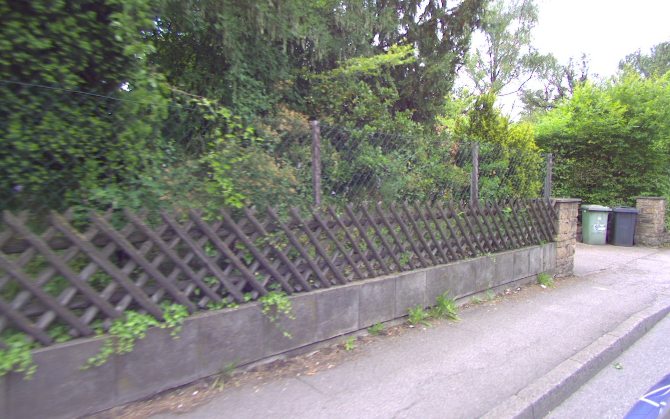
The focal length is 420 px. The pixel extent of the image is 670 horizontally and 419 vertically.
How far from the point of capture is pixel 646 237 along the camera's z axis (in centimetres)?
1166

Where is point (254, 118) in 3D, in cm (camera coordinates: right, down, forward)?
(-81, -87, 412)

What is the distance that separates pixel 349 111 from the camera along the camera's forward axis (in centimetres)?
485

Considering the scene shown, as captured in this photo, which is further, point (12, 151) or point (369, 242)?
point (369, 242)

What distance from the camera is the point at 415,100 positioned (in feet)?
22.2

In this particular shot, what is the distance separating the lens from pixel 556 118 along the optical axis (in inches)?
546

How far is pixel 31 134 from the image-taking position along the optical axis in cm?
243

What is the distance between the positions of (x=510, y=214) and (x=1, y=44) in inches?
216

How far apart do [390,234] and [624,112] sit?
1133 centimetres

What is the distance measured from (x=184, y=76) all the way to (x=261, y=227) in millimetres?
1952

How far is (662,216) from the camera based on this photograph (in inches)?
455

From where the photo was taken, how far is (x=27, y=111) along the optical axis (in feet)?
7.80

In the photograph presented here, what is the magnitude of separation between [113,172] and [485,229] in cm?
471

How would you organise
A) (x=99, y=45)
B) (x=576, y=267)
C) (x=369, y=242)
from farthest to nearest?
(x=576, y=267) > (x=369, y=242) > (x=99, y=45)

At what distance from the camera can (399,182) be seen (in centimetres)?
557

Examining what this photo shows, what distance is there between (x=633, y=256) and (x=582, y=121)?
443 centimetres

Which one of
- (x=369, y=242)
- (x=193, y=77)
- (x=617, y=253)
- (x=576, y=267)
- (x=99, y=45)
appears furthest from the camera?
(x=617, y=253)

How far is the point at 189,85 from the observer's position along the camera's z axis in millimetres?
4085

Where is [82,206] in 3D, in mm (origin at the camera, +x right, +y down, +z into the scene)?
(-1549, -17, 2503)

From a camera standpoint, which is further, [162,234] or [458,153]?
[458,153]

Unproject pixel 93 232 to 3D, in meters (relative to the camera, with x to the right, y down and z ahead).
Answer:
(-1.35, 0.12, 2.29)

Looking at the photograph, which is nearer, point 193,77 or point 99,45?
point 99,45

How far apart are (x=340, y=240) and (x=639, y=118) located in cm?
1081
